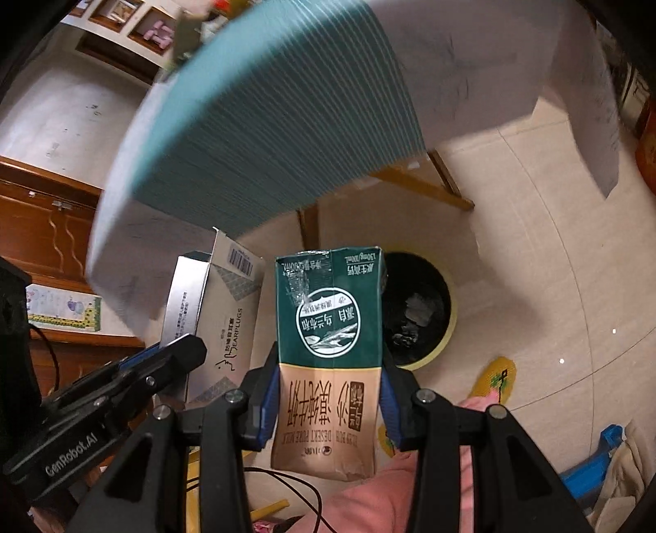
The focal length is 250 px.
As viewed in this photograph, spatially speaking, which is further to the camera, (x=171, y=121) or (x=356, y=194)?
(x=356, y=194)

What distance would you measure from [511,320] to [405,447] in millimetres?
644

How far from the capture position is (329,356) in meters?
0.101

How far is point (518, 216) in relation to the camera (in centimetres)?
53.9

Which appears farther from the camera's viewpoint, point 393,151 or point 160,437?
point 393,151

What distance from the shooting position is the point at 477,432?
0.062m

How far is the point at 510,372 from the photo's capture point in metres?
0.496

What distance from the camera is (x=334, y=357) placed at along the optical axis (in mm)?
101

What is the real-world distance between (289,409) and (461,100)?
0.221 m

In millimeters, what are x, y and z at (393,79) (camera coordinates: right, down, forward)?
(40, -126, 114)

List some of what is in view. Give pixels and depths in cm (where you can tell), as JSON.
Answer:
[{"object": "bin", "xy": [418, 312], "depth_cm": 61.9}, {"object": "earplug box", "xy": [222, 312]}, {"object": "wooden cabinet", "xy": [41, 222]}, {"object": "yellow slipper", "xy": [496, 379], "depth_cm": 51.0}]

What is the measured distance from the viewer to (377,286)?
0.352 ft

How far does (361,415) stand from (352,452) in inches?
0.69

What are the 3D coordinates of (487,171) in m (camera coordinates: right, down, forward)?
(0.479, -0.336, 0.592)

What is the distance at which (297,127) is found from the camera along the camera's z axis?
144 millimetres

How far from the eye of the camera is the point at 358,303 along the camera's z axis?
105mm

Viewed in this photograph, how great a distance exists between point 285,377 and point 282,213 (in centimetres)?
18.0

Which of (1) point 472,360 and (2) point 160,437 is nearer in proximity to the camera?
(2) point 160,437
